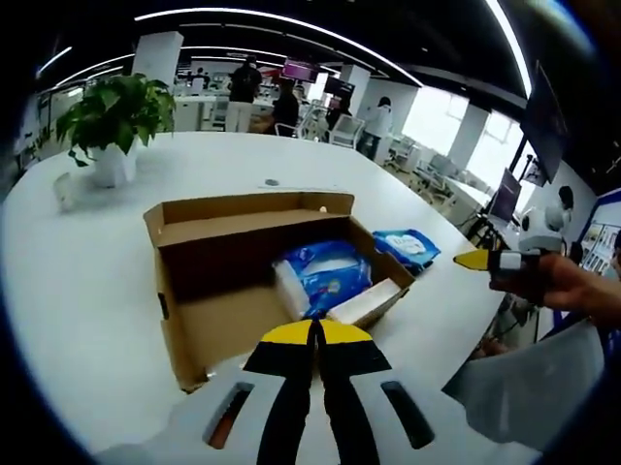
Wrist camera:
how far away is point (310, 161) from the camera in this shot
In cm, please.
79
How far off is point (199, 86) from whoever took this picture, in cm?
343
What is the distance between the camera and point (307, 145), in cm?
98
What is the distance between the camera and point (454, 139), in cm?
378
what is distance of point (198, 125) to the camera
In cm, please.
240
Depth to point (160, 157), please. In cm, please.
51
depth from camera for point (345, 67)
In cm, please.
507
